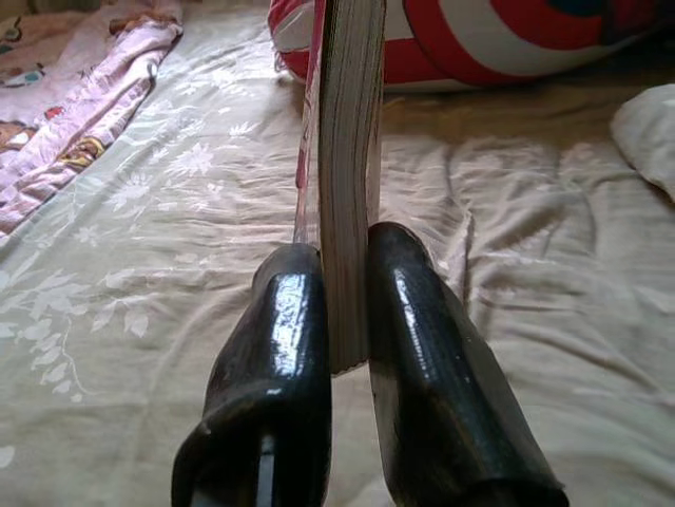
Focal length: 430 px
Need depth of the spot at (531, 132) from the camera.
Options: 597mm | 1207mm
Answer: 597mm
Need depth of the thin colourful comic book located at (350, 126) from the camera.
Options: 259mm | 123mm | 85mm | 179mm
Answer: 85mm
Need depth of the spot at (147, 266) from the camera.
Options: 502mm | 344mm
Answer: 502mm
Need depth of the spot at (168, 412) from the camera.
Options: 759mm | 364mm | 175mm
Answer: 364mm
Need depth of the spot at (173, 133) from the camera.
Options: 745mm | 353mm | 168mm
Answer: 745mm
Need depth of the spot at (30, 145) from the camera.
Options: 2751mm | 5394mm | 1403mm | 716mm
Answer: 716mm
